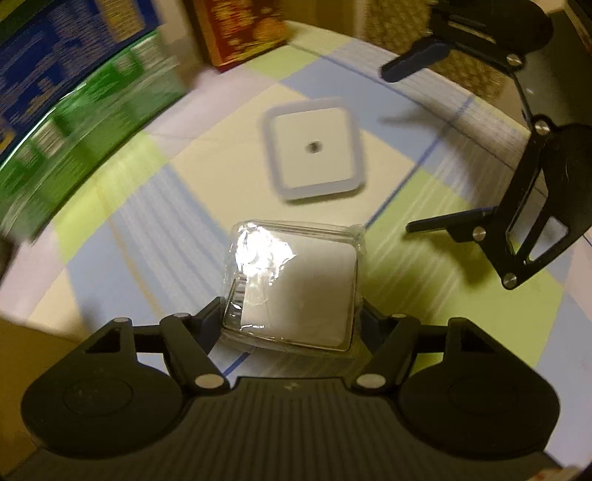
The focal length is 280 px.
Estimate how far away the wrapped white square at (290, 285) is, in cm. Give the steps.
Actual size ≈ 6.9 cm
Endpoints: (223, 282), (360, 290)
Size in the image = √((360 − 223)² + (290 − 282)²) = 137 px
Distance = focal length × actual size ÷ size in the image = 280 × 6.9 ÷ 137 = 14.1 cm
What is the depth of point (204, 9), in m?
0.205
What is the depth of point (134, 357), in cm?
6.4
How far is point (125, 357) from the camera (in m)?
0.063
